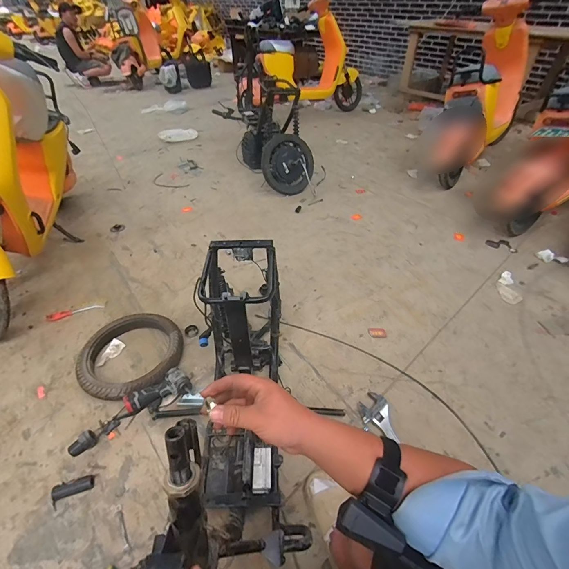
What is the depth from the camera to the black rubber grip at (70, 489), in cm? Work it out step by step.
Edge pixels: (50, 496), (94, 479)
Actual span across the view: about 13.0 cm
Span in pixels = sqrt((94 - 50)^2 + (496 - 479)^2) = 47 px
Focal length: about 320 px
Depth = focal length * actual span / span in pixels = 320 * 13.0 / 47 = 88.5 cm
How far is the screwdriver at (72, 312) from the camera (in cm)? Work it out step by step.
Edge pixels: (47, 321), (103, 304)
Actual span across the view: about 25.7 cm
Span in pixels = sqrt((103 - 47)^2 + (321 - 304)^2) = 59 px
Depth = focal length * actual span / span in pixels = 320 * 25.7 / 59 = 139.4 cm
